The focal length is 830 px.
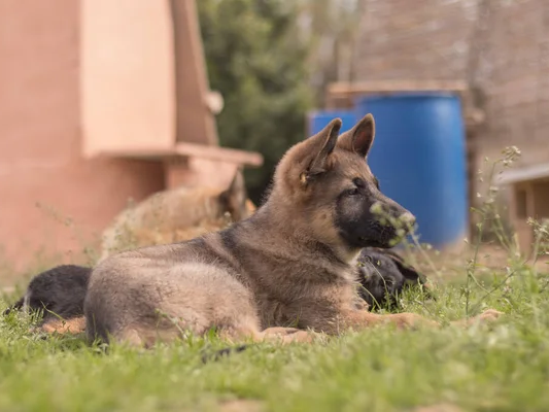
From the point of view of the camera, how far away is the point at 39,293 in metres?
5.32

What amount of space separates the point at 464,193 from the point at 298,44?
16.9m

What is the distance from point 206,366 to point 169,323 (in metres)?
0.74

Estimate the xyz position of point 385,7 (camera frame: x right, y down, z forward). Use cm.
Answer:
(206, -367, 1543)

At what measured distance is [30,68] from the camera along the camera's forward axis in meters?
10.7

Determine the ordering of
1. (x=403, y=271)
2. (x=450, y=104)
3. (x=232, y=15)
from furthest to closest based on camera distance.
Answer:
(x=232, y=15) → (x=450, y=104) → (x=403, y=271)

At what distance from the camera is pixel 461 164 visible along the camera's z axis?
10452 millimetres

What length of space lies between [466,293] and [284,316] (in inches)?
40.6

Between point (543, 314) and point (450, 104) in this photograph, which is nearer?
point (543, 314)

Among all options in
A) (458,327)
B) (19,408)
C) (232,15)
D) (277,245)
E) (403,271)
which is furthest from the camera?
(232,15)

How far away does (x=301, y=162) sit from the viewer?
478 centimetres

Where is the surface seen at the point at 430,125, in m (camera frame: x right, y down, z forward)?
(1.86, -0.96, 9.95)

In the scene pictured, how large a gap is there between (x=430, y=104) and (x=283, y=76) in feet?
49.8

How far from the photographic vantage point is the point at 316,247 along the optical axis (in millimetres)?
4833

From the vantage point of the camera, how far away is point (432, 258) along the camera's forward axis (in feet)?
28.6

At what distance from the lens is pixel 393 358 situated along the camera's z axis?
3099mm

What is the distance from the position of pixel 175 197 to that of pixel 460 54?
26.2ft

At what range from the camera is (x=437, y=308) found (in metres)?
4.65

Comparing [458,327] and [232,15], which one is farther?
[232,15]

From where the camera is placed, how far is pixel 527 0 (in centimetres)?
1342

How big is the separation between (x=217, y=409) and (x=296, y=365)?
0.76m

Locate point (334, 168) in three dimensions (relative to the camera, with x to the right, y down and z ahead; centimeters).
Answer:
(34, -22, 480)

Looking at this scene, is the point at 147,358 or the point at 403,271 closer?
the point at 147,358
